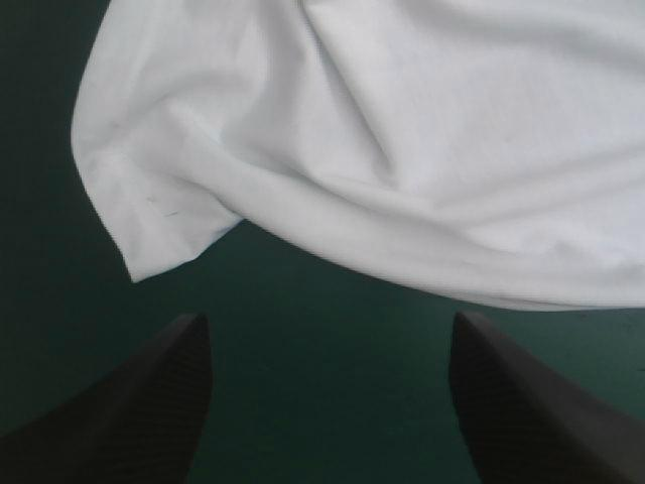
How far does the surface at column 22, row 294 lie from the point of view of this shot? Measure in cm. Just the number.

24.6

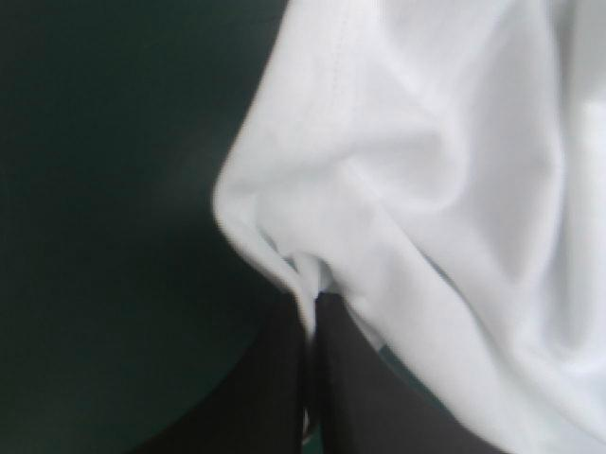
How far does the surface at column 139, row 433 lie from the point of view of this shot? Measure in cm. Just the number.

14.9

